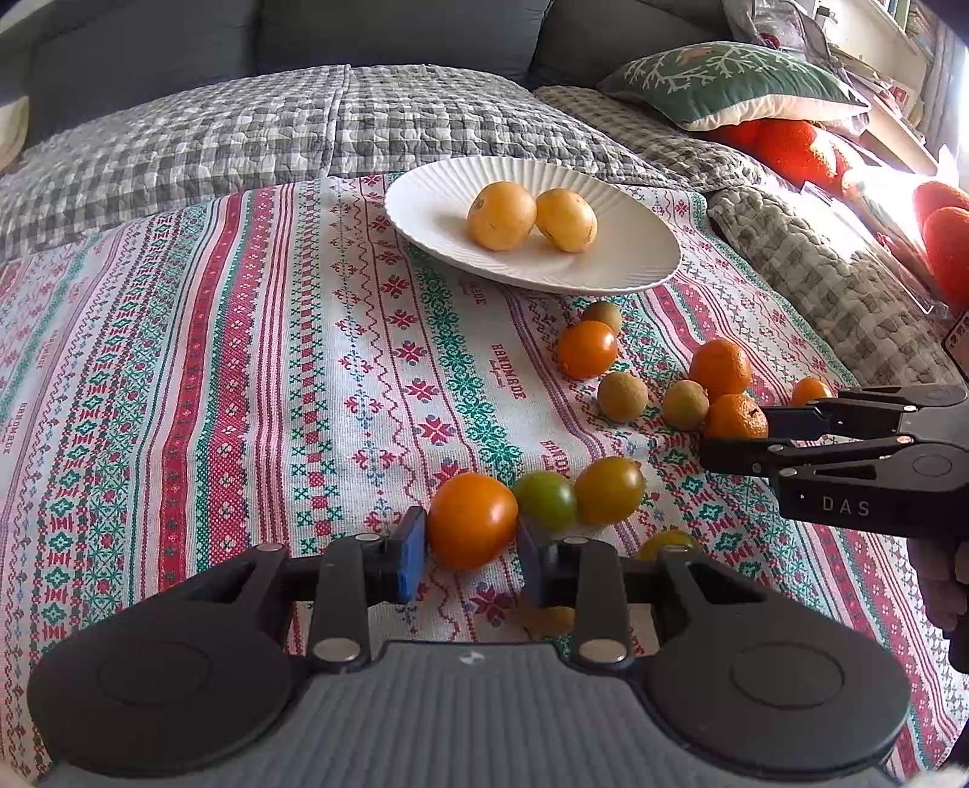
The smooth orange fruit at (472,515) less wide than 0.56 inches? no
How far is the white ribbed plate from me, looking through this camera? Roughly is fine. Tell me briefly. About 12 inches.
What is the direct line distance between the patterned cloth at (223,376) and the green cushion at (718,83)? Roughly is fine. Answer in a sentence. The distance is about 27 inches.
